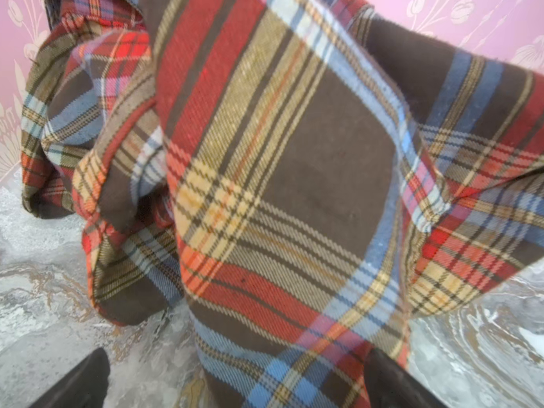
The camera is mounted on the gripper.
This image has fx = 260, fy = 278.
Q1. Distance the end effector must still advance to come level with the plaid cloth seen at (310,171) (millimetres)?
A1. 18

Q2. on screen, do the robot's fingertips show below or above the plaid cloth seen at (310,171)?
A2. below

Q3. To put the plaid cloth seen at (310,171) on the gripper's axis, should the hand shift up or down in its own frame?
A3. up

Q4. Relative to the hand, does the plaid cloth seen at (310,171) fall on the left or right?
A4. right

